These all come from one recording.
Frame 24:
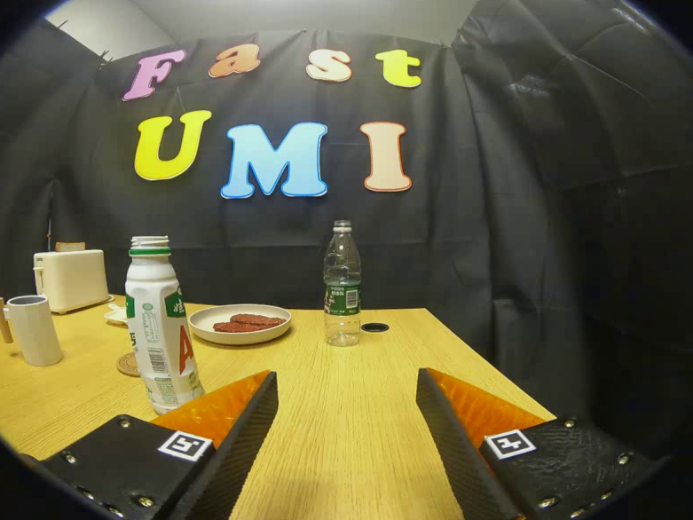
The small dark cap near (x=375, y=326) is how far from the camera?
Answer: about 57.4 centimetres
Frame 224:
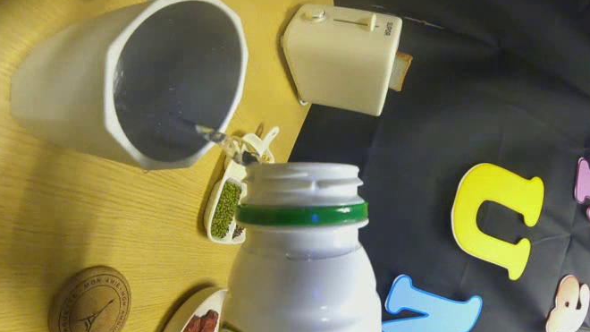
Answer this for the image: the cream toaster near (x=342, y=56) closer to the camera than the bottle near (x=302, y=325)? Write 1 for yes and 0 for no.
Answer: 0
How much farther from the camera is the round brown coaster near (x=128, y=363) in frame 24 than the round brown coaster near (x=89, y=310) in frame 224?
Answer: 9.6 centimetres
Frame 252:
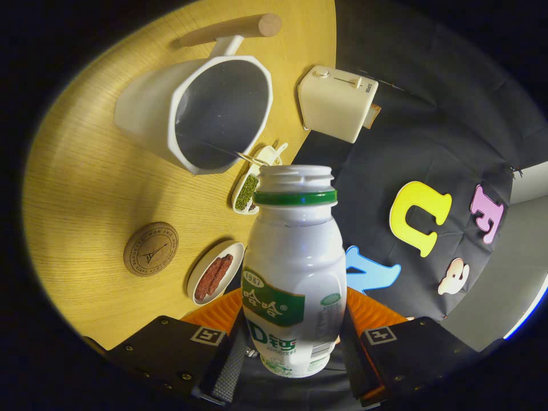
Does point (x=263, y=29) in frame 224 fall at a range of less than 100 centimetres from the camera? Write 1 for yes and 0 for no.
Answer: 1
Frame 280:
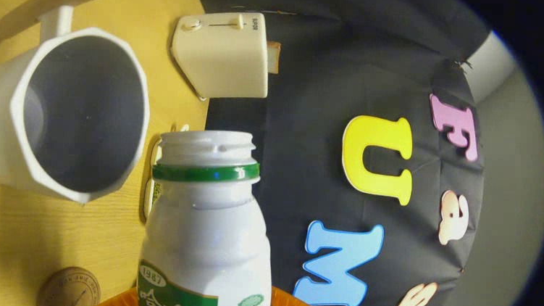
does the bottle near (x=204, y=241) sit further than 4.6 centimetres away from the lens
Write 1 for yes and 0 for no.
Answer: 1
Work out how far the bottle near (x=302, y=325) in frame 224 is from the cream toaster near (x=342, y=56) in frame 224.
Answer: about 47.1 centimetres
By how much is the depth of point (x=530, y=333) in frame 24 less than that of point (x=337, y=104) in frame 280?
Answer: 19.7 centimetres
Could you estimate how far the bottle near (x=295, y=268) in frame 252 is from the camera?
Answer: about 7.5 centimetres
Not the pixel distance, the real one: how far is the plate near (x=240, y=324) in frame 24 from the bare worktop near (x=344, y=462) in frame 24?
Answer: about 39.8 centimetres
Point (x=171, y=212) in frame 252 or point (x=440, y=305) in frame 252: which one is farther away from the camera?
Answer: point (x=440, y=305) in frame 252
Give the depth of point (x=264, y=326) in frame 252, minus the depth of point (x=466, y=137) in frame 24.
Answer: -78.7 centimetres
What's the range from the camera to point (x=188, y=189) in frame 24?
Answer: about 89.9 centimetres
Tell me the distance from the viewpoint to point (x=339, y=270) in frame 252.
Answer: about 8.2 centimetres
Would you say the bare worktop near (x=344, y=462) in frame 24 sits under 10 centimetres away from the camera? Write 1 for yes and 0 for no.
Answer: 0
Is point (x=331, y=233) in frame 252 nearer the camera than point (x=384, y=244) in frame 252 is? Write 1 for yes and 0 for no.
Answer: 1
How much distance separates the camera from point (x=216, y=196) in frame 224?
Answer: about 41.9 centimetres
